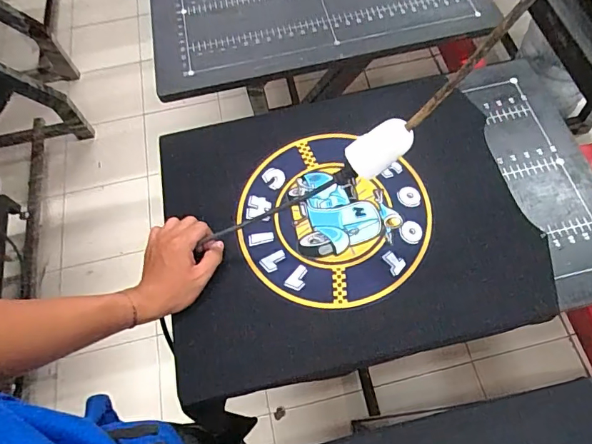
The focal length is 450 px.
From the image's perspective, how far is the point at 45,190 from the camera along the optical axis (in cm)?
191.5

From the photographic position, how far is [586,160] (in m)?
0.618

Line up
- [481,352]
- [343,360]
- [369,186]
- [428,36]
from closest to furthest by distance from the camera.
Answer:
[343,360] < [369,186] < [428,36] < [481,352]

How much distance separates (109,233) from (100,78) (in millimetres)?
927

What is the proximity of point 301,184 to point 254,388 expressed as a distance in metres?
0.283

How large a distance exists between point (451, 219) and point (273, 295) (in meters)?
0.261

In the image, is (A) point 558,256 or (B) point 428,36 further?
(B) point 428,36

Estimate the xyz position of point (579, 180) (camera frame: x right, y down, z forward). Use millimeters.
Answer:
(395, -58, 605)

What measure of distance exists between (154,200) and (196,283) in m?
1.417

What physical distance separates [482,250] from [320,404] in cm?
93.3

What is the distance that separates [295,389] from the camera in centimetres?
134.4

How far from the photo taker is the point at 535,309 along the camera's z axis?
0.531m

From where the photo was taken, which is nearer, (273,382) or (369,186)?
(273,382)

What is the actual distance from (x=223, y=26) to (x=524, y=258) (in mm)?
668

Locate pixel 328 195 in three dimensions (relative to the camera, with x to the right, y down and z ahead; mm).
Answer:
(46, -38, 639)

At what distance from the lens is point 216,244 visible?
1.963 feet

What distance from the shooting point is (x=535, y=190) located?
0.610 meters

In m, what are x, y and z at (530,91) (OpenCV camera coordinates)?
(0.376, -0.210, 0.701)

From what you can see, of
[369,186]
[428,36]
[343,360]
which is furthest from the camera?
[428,36]

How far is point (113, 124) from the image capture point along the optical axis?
2109 mm

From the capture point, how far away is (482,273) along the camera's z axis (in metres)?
0.563

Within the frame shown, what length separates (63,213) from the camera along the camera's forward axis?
1889mm
